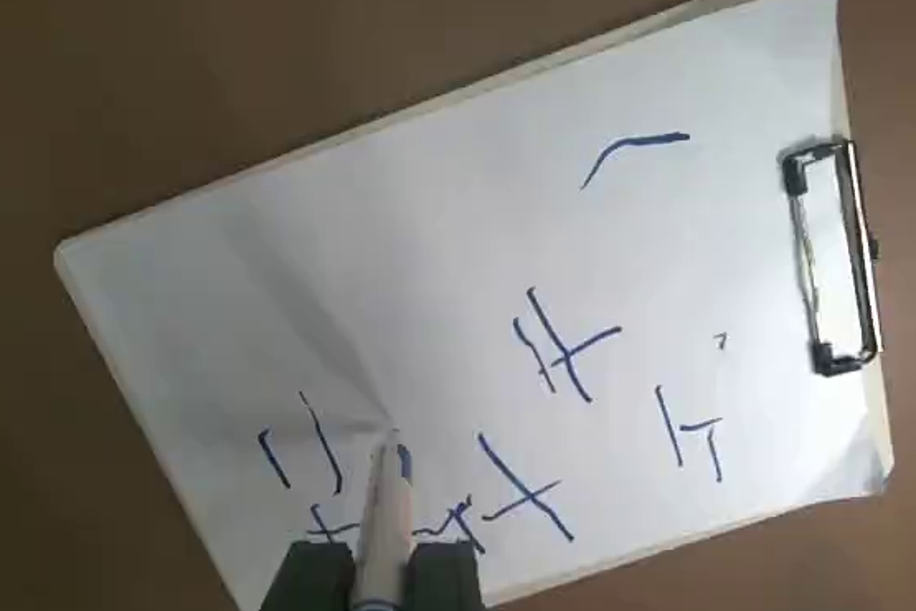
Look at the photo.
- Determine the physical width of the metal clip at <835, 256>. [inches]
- Approx. 1.2 in.
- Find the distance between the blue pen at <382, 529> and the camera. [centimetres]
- Approx. 15.9 cm.
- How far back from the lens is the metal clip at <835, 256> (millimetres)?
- Approx. 257 mm.
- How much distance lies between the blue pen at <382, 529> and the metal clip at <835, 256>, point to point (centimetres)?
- Approx. 22.1 cm.
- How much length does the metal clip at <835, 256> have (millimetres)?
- Approx. 97 mm.
